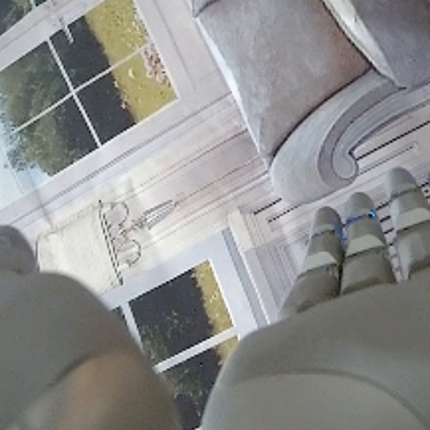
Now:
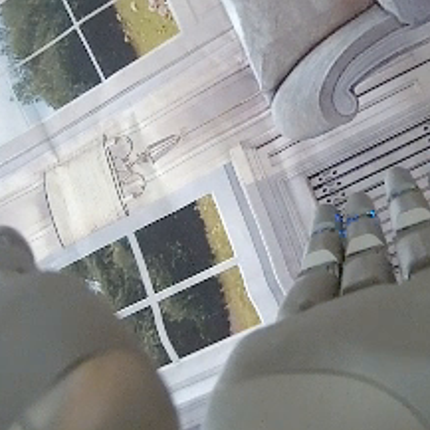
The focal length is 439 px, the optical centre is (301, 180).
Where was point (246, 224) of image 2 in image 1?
[245, 292]
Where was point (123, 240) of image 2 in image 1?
[117, 311]
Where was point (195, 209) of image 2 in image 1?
[192, 276]
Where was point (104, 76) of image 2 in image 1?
[100, 142]
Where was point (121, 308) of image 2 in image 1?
hidden
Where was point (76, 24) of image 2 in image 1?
[73, 91]
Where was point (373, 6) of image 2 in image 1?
[370, 71]
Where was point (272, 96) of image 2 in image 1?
[270, 160]
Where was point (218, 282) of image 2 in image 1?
[217, 354]
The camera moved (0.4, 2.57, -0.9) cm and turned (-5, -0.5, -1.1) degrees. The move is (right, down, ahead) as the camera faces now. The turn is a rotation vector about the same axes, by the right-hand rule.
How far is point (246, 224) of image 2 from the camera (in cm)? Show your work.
Same point in image 1: (245, 292)
Lens distortion: small, but non-square pixels can throw off triangulation
Depth ≈ 54.6 cm
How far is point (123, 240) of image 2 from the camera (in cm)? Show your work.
Same point in image 1: (117, 311)
Lens distortion: small, but non-square pixels can throw off triangulation
Depth ≈ 58.6 cm
